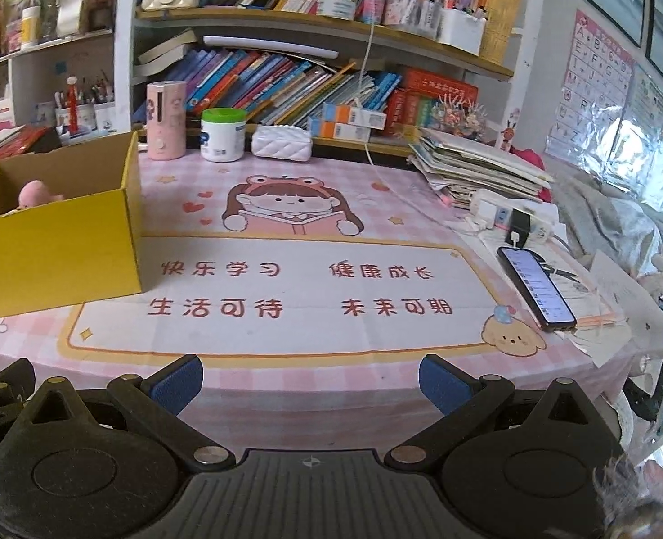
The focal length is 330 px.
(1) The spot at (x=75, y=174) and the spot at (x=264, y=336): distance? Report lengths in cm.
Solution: 36.5
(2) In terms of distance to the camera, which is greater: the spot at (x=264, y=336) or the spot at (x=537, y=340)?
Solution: spot at (x=537, y=340)
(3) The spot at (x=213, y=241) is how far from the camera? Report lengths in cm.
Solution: 40.2
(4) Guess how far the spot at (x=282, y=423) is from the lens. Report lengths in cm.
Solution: 27.0
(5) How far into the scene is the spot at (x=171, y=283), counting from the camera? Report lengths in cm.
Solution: 32.9
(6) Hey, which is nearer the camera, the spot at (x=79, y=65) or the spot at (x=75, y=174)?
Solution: spot at (x=75, y=174)
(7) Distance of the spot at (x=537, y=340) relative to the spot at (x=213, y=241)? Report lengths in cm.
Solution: 42.9
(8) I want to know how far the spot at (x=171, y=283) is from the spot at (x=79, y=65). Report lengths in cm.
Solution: 97.3
